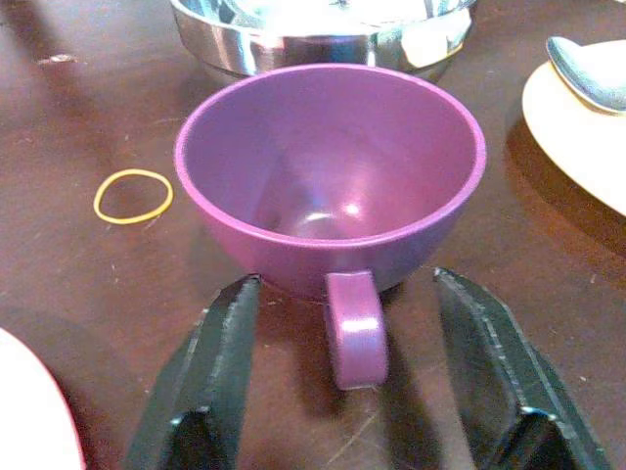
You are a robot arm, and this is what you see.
(1) Estimate the real-world distance between the handle at (354, 328) and the purple cup at (331, 186). Answer in a sentence.
Solution: In the real scene, the handle at (354, 328) and the purple cup at (331, 186) are separated by 10.7 centimetres, point to point.
(2) how far behind the handle at (354, 328), depth-wise, is the surface at (594, 137)? Answer in a sentence.
Solution: Subtracting the depth of the handle at (354, 328) from that of the surface at (594, 137) gives 12.4 centimetres.
(3) the purple cup at (331, 186) further than 7.9 centimetres from cam
Answer yes or no.
Solution: Yes
(4) Depth of the surface at (73, 74) from the viewer? Answer in a sentence.
Solution: The distance from the camera to the surface at (73, 74) comes out to 31.3 centimetres.
(5) How much greater is the camera distance to the surface at (593, 48) than to the surface at (368, 70)? Answer in a sentence.
Solution: Along the optical axis, the surface at (593, 48) is offset behind the surface at (368, 70) by 9.5 centimetres.
